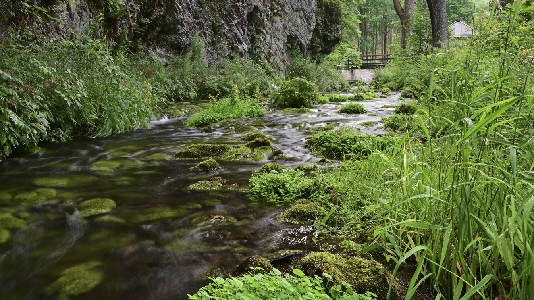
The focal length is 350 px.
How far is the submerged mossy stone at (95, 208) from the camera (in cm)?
351.4
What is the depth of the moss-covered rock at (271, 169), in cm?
425.4
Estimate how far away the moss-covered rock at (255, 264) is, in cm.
222.7
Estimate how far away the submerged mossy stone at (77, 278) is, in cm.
234.4
